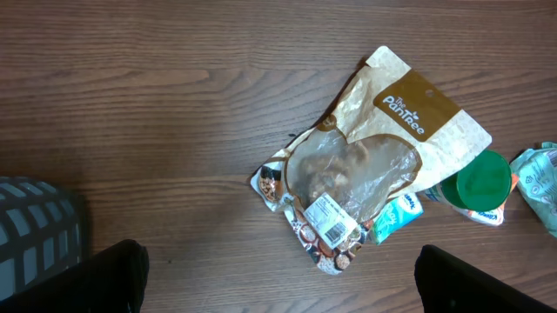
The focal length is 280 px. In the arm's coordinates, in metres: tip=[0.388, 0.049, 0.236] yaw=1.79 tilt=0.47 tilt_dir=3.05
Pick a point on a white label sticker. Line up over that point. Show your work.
White label sticker: pixel (329, 220)
Going straight down, the gripper lands at: (246, 184)
Error right in the image: about 0.083 m
Error up in the image: about -0.033 m
Image right, in the arm's axes = (cos(yaw), sin(yaw)) = (cos(1.79), sin(1.79)) = (-0.217, 0.976)
Image up, in the arm's axes = (-sin(yaw), cos(yaw)) = (-0.976, -0.217)
Move = error right * image right + error up * image up = 0.083 * (-0.217, 0.976) + (-0.033) * (-0.976, -0.217) = (0.014, 0.088) m
Target = tip + move = (0.388, 0.049) + (0.014, 0.088) = (0.402, 0.137) m
Length of the move = sqrt(0.014^2 + 0.088^2) = 0.089 m
Lined up already (within 0.02 m)? 0.089 >= 0.02, so no
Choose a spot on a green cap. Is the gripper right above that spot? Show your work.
Green cap: pixel (476, 188)
Going straight down, the gripper lands at: (246, 184)
Error right in the image: about 0.230 m
Error up in the image: about 0.002 m
Image right, in the arm's axes = (cos(yaw), sin(yaw)) = (cos(1.79), sin(1.79)) = (-0.217, 0.976)
Image up, in the arm's axes = (-sin(yaw), cos(yaw)) = (-0.976, -0.217)
Move = error right * image right + error up * image up = 0.230 * (-0.217, 0.976) + 0.002 * (-0.976, -0.217) = (-0.052, 0.224) m
Target = tip + move = (0.388, 0.049) + (-0.052, 0.224) = (0.336, 0.273) m
Length of the move = sqrt((-0.052)^2 + 0.224^2) = 0.230 m
Lined up (within 0.02 m)? 0.230 >= 0.02, so no
